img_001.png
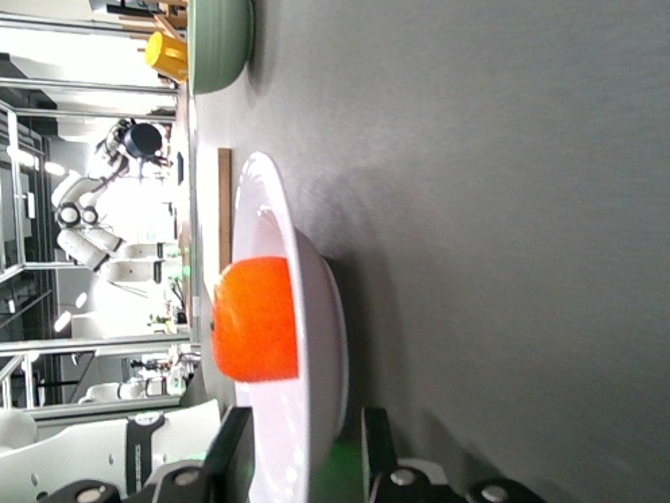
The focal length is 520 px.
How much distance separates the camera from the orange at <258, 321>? 24.0 cm
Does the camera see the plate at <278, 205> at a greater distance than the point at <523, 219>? Yes
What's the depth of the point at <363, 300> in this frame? 22.8 cm
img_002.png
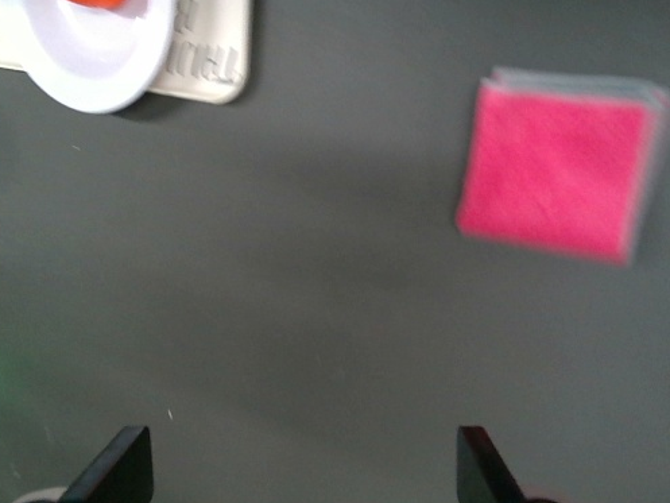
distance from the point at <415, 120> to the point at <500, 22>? 9.1 cm
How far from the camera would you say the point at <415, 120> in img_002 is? 41.6 cm
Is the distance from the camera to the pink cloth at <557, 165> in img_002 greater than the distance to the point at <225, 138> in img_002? No
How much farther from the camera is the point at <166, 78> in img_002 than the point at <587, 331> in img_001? 38.8 cm
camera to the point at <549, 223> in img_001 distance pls 11.8 cm
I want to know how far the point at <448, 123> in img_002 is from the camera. 40.7 cm
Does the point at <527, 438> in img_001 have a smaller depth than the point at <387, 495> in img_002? Yes
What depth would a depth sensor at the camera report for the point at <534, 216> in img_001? 12.3 cm
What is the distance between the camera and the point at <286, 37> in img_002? 44.0 cm
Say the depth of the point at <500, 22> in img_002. 37.3 cm
